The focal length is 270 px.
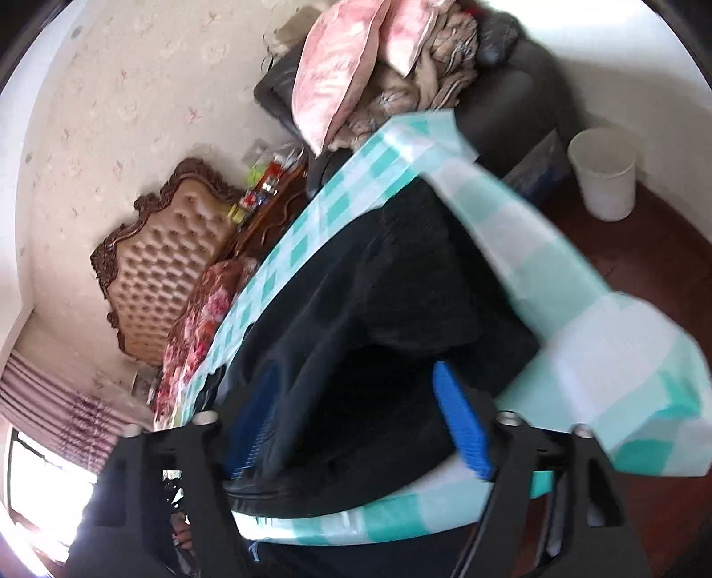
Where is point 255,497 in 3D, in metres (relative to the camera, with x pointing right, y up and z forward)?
(-0.132, -0.260, 0.265)

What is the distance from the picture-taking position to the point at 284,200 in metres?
1.161

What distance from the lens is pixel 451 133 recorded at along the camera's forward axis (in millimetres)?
460

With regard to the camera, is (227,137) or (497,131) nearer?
(497,131)

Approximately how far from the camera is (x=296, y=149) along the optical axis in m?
1.221

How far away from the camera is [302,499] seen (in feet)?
0.675

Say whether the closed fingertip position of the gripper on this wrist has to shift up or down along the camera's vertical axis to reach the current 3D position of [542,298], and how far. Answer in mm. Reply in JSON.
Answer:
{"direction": "up", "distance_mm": 34}

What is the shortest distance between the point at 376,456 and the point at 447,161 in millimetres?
301

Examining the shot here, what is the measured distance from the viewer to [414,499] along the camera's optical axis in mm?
149

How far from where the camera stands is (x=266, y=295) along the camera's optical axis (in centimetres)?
54.0

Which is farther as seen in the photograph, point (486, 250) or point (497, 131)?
point (497, 131)

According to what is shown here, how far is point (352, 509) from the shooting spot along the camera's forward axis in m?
0.179

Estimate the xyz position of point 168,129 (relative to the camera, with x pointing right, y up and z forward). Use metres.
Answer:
(-1.100, 0.962, 1.090)

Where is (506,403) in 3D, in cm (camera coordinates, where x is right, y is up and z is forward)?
(8.8, -6.5, 13.8)

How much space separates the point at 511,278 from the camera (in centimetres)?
16.7

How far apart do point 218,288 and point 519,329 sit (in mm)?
1446

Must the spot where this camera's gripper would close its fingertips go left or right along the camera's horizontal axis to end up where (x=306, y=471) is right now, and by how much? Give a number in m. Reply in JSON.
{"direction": "left", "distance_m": 0.050}

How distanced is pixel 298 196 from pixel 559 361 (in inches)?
47.49

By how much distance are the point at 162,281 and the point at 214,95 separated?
132.5 centimetres

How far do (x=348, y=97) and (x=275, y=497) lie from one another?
81.1 centimetres

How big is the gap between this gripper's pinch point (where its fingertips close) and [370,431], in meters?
0.088

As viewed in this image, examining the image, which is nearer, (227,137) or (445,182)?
(445,182)

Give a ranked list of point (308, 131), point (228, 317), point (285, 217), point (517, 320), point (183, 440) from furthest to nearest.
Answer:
1. point (285, 217)
2. point (228, 317)
3. point (308, 131)
4. point (517, 320)
5. point (183, 440)

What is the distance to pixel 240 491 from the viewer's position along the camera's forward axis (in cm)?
29.7

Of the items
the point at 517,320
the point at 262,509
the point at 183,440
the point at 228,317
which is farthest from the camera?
the point at 228,317

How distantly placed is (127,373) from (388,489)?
10.848 ft

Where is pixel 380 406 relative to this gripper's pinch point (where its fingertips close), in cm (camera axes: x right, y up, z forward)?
(1.5, -4.5, 5.9)
